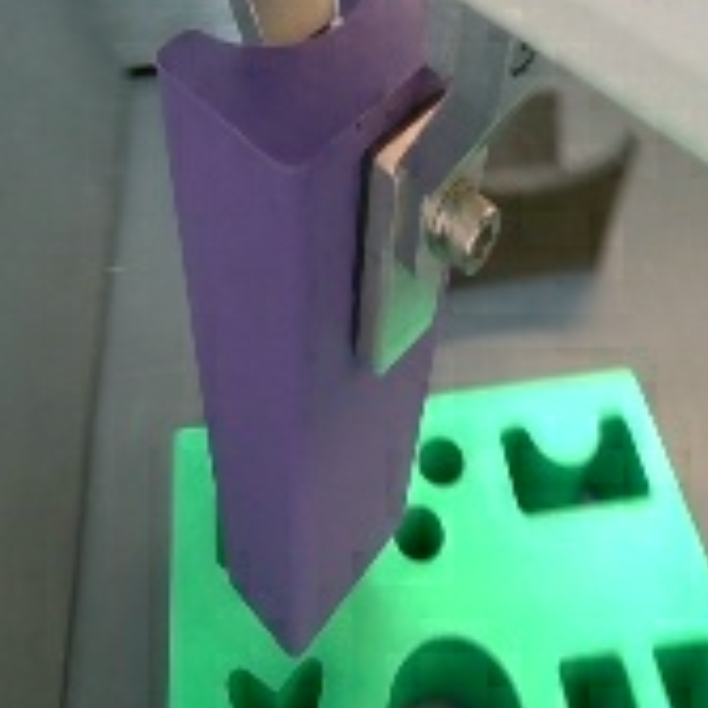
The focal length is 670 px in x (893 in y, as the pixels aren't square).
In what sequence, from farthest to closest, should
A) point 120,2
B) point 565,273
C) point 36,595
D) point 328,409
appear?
1. point 120,2
2. point 565,273
3. point 36,595
4. point 328,409

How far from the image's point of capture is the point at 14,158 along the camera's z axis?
40.7 centimetres

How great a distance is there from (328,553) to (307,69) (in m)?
0.11

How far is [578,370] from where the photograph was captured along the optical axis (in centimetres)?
40.7

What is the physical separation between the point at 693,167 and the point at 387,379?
414mm

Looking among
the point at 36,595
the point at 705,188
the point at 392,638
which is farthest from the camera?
the point at 705,188

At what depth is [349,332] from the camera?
15.9cm

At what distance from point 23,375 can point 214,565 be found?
14.8cm

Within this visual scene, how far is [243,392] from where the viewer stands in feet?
0.55

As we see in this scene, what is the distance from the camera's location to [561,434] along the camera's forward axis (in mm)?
320

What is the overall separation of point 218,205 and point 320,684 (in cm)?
18.2

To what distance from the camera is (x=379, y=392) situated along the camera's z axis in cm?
18.1

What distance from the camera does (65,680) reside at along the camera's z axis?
0.30 metres

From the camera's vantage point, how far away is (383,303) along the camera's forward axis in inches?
5.89

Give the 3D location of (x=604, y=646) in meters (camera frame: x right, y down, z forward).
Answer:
(0.100, 0.088, 0.268)

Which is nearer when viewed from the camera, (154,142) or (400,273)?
(400,273)

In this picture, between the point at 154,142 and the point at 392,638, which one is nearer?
the point at 392,638

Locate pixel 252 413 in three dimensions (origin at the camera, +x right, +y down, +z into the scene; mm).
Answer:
(-26, 11, 167)

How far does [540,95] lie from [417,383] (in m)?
0.35

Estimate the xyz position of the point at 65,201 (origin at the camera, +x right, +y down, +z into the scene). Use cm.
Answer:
(-19.0, -7.6, 43.0)

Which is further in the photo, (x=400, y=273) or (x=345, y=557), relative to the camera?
(x=345, y=557)

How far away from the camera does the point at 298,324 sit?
0.14 m

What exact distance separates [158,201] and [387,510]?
0.33 m
